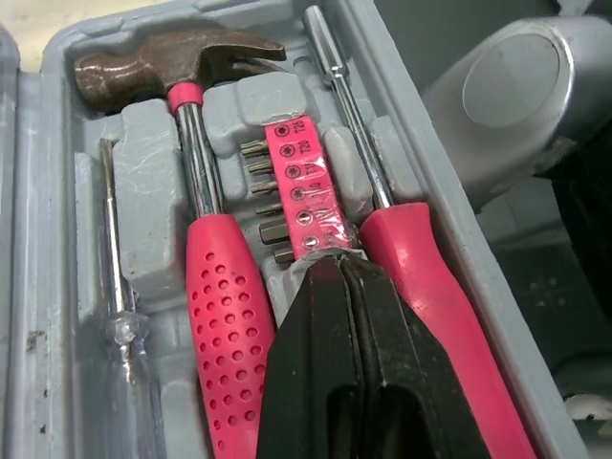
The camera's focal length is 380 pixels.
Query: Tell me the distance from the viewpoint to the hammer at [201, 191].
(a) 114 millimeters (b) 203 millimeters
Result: (a) 114 millimeters
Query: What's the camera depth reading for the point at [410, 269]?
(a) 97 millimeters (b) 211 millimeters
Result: (a) 97 millimeters
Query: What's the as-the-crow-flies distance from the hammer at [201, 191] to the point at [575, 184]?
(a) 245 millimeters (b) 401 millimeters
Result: (a) 245 millimeters
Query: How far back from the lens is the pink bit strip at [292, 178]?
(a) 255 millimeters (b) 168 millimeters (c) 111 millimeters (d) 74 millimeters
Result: (c) 111 millimeters
